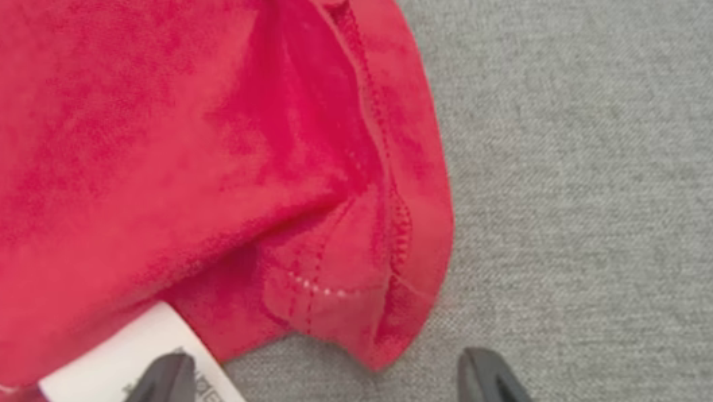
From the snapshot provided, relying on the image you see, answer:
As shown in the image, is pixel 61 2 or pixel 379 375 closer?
pixel 379 375

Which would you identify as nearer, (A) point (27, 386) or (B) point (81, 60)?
(A) point (27, 386)

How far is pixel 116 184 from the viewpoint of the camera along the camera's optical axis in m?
0.133

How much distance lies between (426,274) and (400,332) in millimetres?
13

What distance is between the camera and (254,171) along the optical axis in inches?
5.10

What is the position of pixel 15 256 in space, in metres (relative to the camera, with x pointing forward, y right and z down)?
(0.131, -0.068, 0.011)

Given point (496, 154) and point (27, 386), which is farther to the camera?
point (496, 154)

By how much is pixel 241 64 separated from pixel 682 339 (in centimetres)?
10.4

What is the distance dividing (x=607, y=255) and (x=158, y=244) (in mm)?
90

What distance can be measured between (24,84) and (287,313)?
0.243ft

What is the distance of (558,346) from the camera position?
125 millimetres

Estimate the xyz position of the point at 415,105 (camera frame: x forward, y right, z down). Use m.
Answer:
(0.159, 0.014, -0.021)

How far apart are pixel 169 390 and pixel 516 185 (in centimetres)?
9.0

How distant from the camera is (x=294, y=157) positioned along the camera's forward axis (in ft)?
0.434

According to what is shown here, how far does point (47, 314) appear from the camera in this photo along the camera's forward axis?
4.62 inches

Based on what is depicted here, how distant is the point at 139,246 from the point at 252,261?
0.021 m

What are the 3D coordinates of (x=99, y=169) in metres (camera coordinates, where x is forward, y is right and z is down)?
(0.135, -0.051, -0.006)

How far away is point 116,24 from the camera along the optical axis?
0.475ft

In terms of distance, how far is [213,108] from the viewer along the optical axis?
0.138 m

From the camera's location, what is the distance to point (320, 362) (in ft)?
0.415

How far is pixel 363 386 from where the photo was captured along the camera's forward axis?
12.3 centimetres
